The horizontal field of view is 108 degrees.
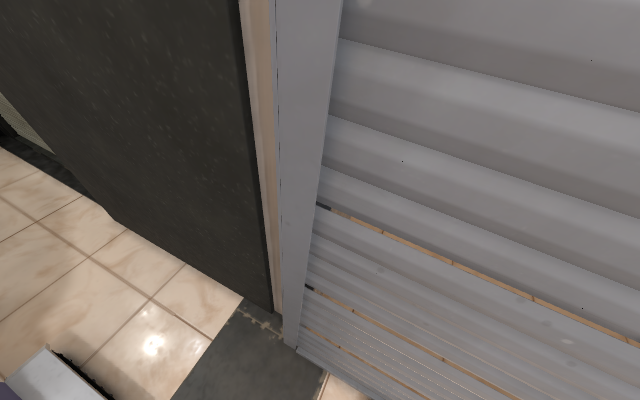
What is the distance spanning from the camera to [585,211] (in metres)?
0.20

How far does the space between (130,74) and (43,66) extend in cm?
31.9

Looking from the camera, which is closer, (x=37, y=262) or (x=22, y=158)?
(x=37, y=262)

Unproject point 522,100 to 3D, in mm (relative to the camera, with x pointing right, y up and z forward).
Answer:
(147, 72, 170)

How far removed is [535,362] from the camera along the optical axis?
1.107 feet

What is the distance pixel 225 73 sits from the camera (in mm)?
303

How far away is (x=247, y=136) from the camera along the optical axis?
36.7cm

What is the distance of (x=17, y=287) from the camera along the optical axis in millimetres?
975

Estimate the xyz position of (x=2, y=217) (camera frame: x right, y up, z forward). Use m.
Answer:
(-1.609, -0.089, 1.182)

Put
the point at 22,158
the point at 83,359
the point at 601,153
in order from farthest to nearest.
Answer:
the point at 22,158 > the point at 83,359 > the point at 601,153

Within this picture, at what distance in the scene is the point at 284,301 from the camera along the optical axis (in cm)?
58.9

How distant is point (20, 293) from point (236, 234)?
3.630ft

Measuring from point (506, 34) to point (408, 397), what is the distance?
2.870 feet

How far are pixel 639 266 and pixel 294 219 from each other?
338 millimetres

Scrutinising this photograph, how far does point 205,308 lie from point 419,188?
1066 mm

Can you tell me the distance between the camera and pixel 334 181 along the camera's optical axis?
0.30m

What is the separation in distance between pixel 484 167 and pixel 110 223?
5.292 feet

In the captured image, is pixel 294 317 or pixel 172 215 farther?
pixel 172 215

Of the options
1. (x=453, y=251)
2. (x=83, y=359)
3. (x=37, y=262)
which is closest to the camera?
(x=453, y=251)

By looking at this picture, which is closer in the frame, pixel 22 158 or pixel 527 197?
pixel 527 197

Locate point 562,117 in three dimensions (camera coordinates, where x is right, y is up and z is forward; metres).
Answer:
(0.172, 0.058, 0.165)

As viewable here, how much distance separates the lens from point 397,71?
193 mm

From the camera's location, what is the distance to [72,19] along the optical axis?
369mm
